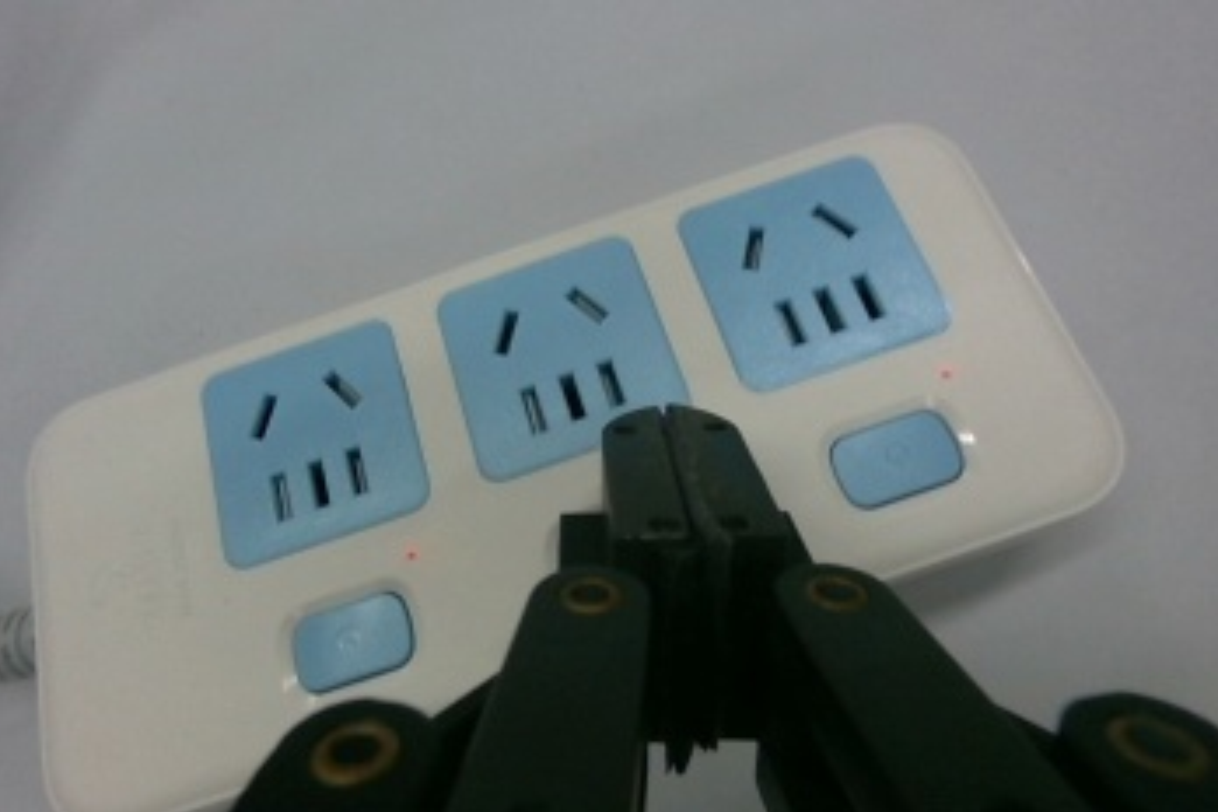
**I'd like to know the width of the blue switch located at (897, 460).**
0.4 inches.

